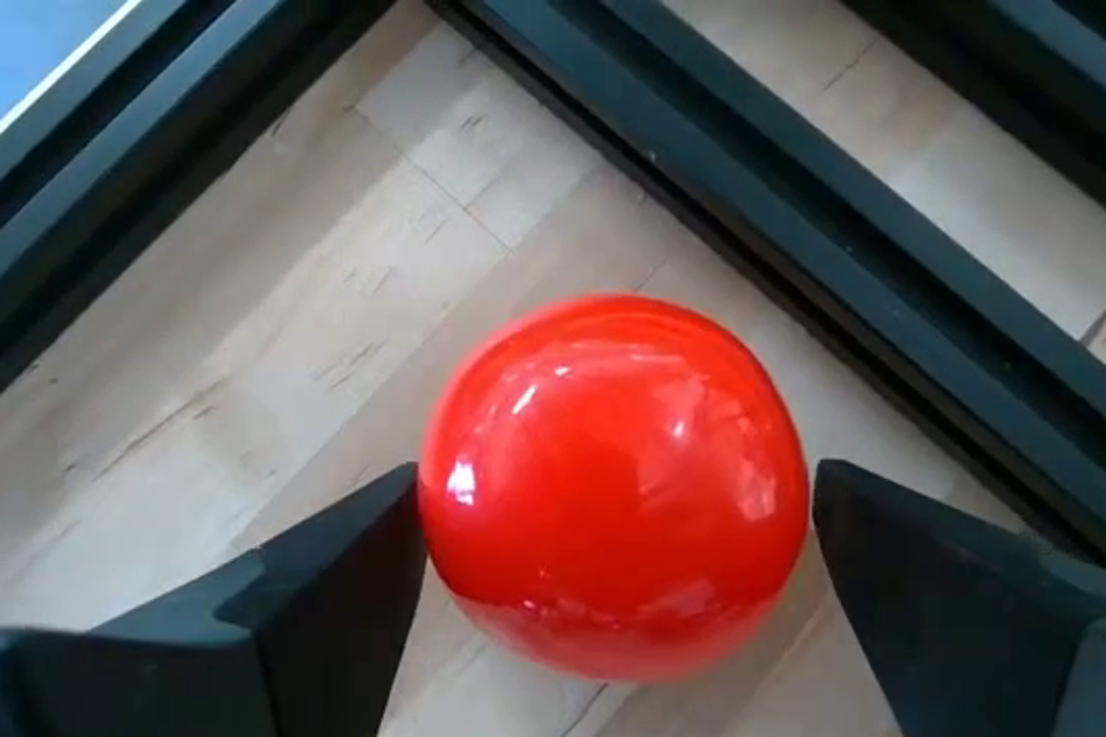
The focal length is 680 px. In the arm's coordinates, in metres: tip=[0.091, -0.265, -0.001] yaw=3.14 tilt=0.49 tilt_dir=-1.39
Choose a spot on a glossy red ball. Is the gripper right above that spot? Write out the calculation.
Glossy red ball: at (612, 483)
Spot straight below the gripper: (630, 491)
Error right in the picture ~ -0.003 m
Error up in the picture ~ 0.002 m
Picture right, in the arm's axes = (cos(yaw), sin(yaw)) = (cos(3.14), sin(3.14)) = (-1.000, 0.002)
Picture up, in the arm's axes = (-sin(yaw), cos(yaw)) = (-0.002, -1.000)
Move = error right * picture right + error up * picture up = -0.003 * (-1.000, 0.002) + 0.002 * (-0.002, -1.000) = (0.003, -0.002) m
New position = tip + move = (0.091, -0.265) + (0.003, -0.002) = (0.094, -0.267) m
Distance to move = sqrt(0.003**2 + (-0.002)**2) = 0.004 m
Lined up (within 0.02 m)? 0.004 < 0.02, so yes
